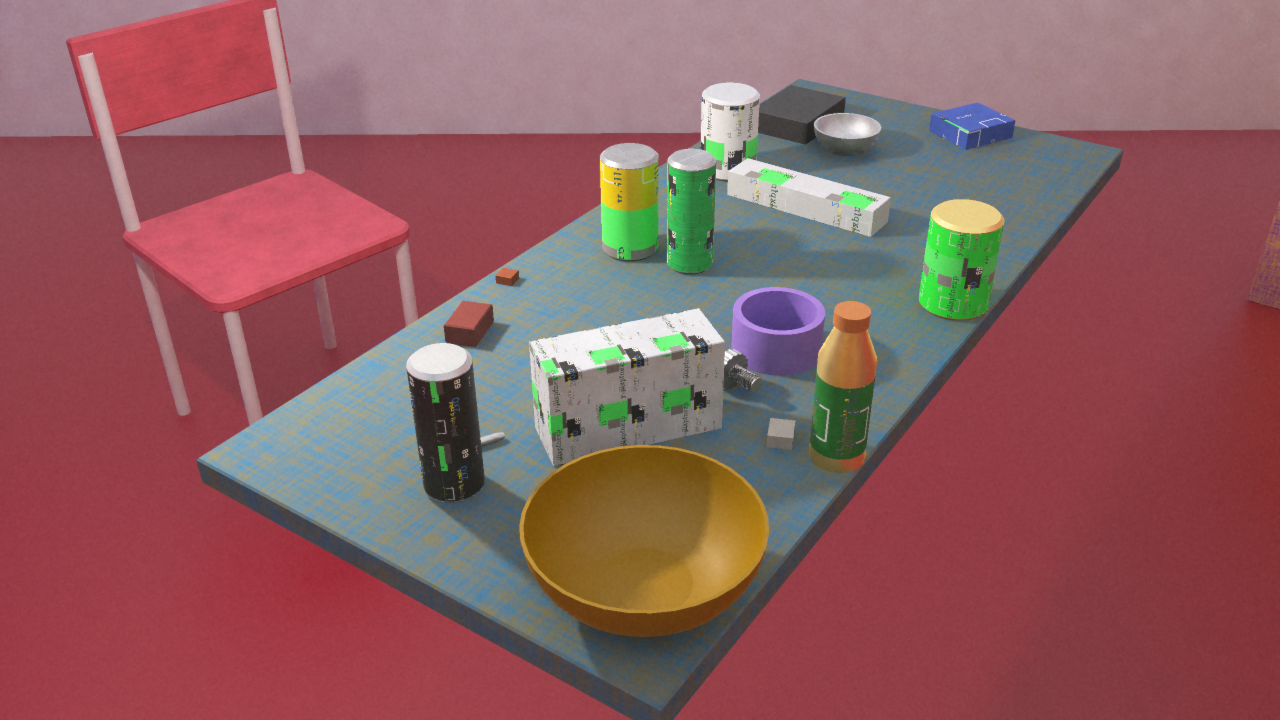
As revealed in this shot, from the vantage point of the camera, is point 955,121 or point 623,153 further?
point 955,121

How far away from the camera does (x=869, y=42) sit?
373.9 cm

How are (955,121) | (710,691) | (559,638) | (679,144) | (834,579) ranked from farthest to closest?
(679,144) > (834,579) > (710,691) > (955,121) > (559,638)

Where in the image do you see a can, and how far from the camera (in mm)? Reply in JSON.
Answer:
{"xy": [446, 421], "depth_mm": 947}

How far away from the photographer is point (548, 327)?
1.234 meters

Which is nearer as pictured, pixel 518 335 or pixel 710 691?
pixel 518 335

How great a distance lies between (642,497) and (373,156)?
3.034m

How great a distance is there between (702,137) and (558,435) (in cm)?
63.0

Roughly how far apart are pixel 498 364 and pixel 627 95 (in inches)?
110.45

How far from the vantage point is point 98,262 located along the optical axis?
125.69 inches

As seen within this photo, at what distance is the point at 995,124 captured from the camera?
1613 millimetres

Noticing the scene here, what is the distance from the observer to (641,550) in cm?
94.4

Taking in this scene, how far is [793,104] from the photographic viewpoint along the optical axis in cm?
166.6

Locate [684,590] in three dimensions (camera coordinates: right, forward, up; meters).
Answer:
(0.035, 0.906, -0.179)

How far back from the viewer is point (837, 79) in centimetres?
380.7

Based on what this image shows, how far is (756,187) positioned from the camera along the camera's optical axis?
1462 mm

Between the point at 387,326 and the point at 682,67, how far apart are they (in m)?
1.452

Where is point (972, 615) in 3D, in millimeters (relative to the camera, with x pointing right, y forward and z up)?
(594, 2085, -456)
